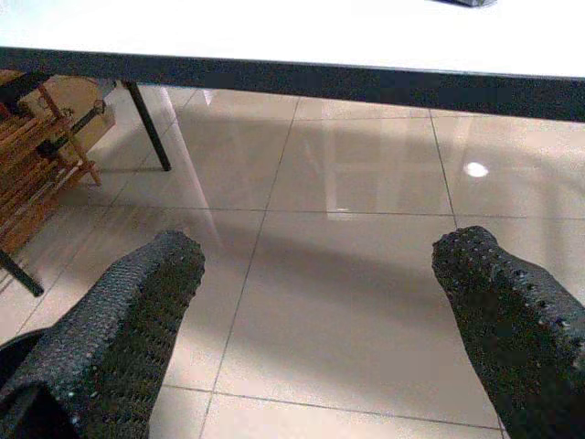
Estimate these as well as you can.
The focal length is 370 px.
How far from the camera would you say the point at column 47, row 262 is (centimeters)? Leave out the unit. 105
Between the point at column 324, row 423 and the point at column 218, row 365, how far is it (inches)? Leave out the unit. 10
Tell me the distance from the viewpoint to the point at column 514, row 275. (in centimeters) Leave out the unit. 7
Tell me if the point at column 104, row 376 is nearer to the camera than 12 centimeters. yes
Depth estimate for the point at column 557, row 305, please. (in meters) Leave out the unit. 0.06
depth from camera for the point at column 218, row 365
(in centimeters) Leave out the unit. 79
